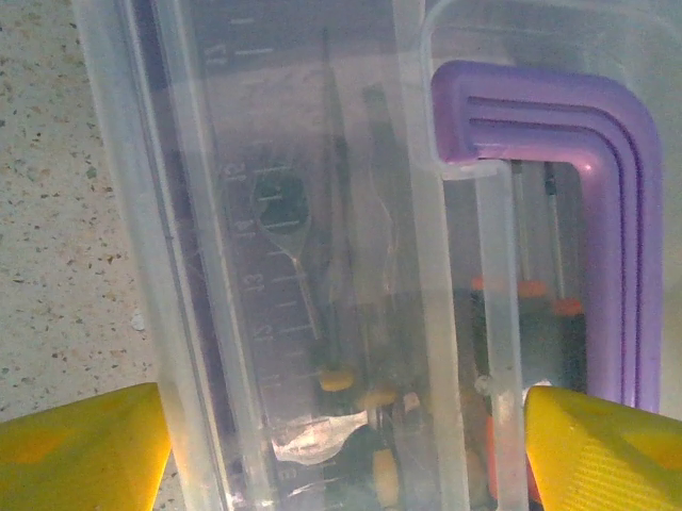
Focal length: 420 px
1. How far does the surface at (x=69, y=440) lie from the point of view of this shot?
Roughly 2.6 in.
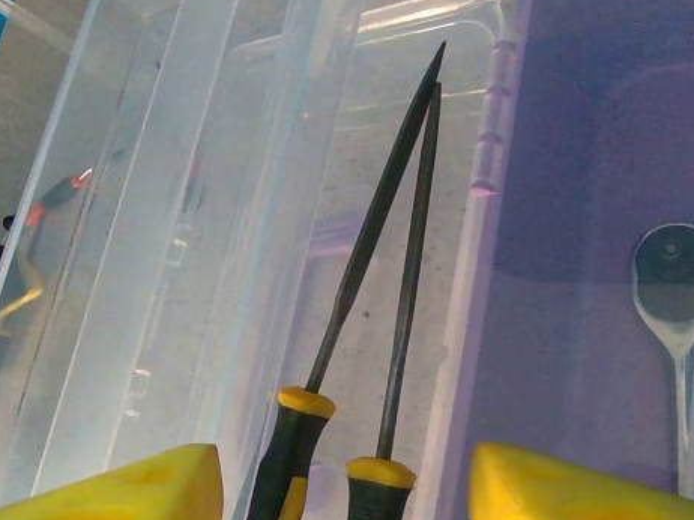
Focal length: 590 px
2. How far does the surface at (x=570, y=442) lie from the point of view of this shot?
Roughly 7.9 in.
